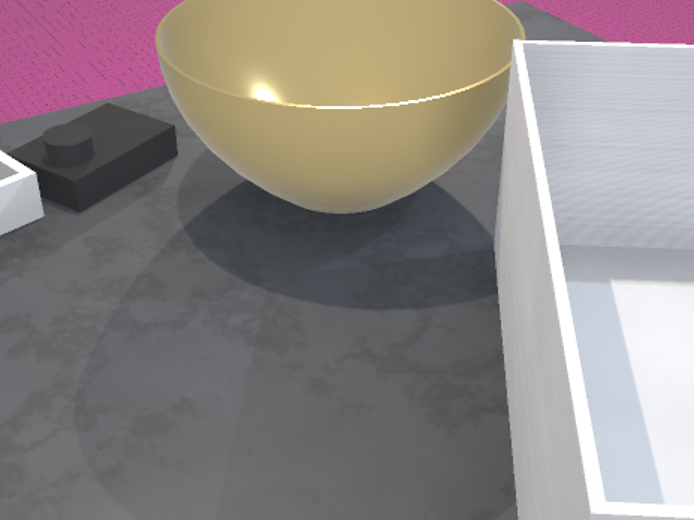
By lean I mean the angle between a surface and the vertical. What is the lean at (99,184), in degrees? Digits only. 0
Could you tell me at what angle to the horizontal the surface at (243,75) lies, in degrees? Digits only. 55
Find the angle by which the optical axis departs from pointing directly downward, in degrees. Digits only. 56
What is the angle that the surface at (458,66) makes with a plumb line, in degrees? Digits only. 30
